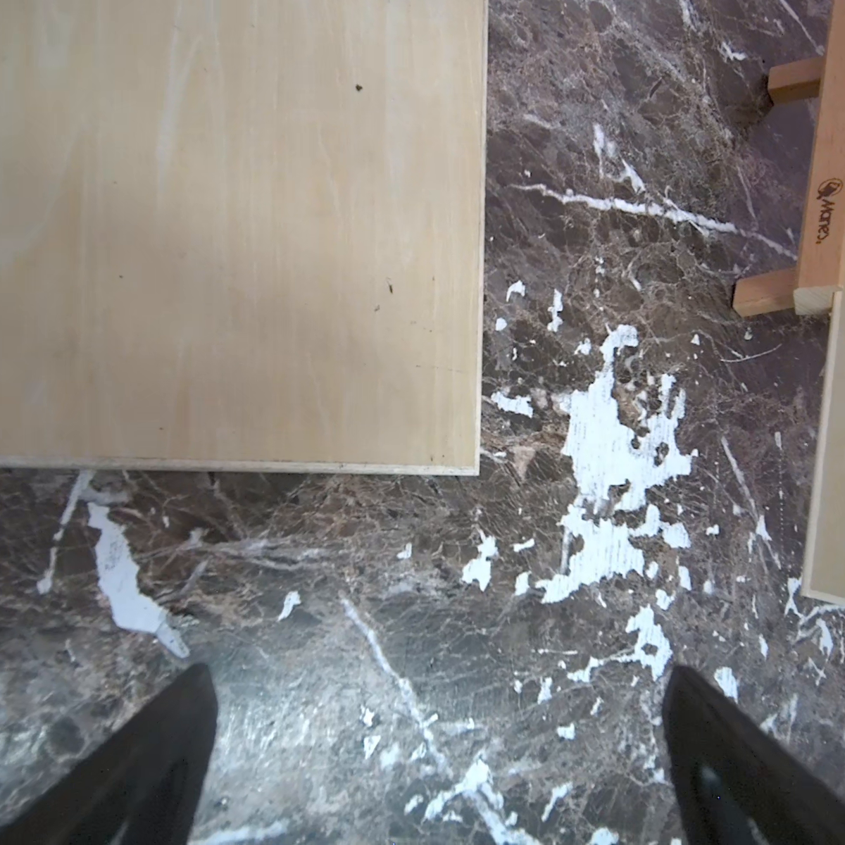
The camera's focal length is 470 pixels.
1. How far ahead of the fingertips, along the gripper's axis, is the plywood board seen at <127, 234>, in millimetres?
95 mm
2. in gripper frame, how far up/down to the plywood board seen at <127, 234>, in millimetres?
up by 70 mm
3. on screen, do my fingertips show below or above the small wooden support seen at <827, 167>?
below
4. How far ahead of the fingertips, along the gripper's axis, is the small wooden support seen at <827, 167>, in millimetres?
234 mm
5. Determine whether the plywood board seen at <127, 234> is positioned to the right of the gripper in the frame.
no
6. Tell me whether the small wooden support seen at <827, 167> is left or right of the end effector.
right
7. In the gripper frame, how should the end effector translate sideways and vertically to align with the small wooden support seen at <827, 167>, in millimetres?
right by 218 mm, up by 87 mm
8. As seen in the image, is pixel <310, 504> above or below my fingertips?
above
